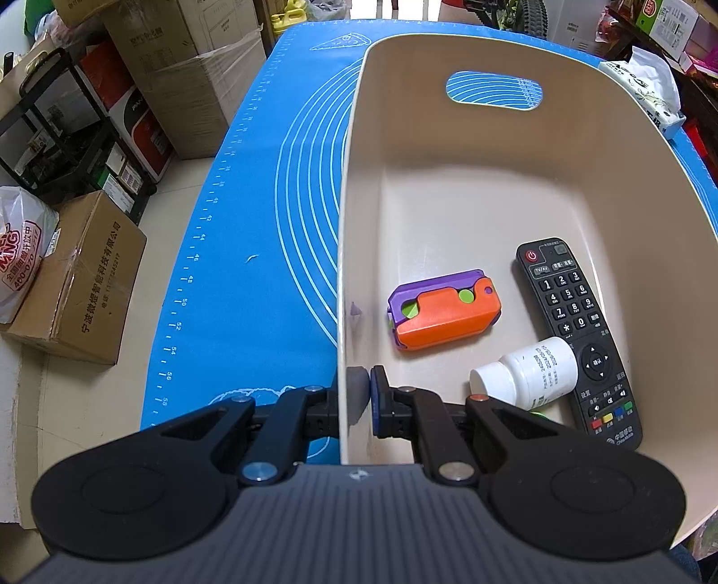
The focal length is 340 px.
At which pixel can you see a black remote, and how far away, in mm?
(579, 333), 186 mm

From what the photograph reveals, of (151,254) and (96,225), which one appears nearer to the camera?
(96,225)

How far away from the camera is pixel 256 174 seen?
287mm

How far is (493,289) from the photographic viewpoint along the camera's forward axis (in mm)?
202

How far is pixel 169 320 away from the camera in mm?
234

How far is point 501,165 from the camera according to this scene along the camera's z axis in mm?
265

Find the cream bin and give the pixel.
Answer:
[348,234]

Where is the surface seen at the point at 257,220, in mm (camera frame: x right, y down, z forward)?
(-85, -60, 265)

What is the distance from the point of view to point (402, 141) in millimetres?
252

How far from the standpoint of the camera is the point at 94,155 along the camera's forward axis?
2.072 ft

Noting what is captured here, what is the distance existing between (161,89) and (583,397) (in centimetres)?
107.3

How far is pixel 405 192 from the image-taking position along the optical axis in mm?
262

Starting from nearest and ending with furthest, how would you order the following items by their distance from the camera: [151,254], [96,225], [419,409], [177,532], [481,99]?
[177,532], [419,409], [481,99], [96,225], [151,254]

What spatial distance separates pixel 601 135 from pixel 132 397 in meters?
0.956

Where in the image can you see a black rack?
(54, 135)

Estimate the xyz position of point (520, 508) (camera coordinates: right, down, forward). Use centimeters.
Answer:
(2.8, 3.8, 4.5)

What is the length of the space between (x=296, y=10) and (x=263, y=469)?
4.929 ft

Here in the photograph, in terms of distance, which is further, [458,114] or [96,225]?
[96,225]

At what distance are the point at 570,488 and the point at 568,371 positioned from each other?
0.142 m

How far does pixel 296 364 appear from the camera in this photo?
0.708 ft

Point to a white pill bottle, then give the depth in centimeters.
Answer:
(530, 373), 16.4 centimeters
